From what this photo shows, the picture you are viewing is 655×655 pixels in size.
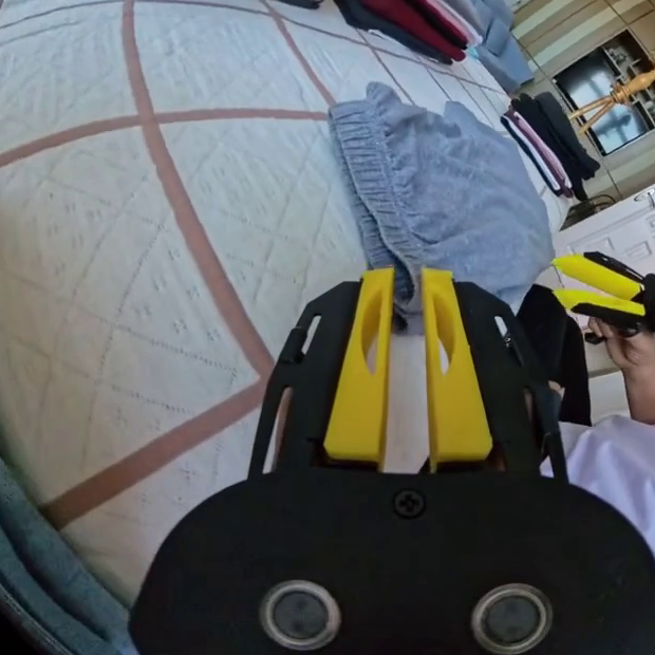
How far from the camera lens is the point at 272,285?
218 mm

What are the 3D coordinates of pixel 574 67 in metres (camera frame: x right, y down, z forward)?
(3.347, -3.661, 2.058)

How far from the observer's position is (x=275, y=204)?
0.775ft

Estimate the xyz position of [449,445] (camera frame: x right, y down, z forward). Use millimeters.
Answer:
(28, 29, 65)

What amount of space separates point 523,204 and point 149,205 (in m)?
0.60

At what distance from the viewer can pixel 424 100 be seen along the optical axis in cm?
44.4

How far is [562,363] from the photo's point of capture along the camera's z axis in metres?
0.55

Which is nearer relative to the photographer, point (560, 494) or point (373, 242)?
point (560, 494)

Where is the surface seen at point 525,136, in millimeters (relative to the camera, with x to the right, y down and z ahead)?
(674, -660, 728)

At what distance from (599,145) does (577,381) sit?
4619 mm

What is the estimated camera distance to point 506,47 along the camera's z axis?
2.16 metres

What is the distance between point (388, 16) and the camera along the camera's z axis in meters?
0.40

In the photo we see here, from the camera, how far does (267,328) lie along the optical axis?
0.686 feet

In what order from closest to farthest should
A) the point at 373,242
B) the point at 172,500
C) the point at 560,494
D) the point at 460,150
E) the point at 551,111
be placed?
the point at 560,494 < the point at 172,500 < the point at 373,242 < the point at 460,150 < the point at 551,111

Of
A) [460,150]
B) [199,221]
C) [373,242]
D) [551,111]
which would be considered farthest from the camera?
[551,111]

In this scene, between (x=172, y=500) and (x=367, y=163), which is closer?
(x=172, y=500)

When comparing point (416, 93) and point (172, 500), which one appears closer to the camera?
point (172, 500)

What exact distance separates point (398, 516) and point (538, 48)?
548.5 centimetres

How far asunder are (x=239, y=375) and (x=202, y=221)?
0.368ft

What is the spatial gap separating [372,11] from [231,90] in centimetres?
48.9

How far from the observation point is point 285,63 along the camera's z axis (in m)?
0.29

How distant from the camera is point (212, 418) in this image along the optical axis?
0.581ft

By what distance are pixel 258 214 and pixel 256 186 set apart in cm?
2.9
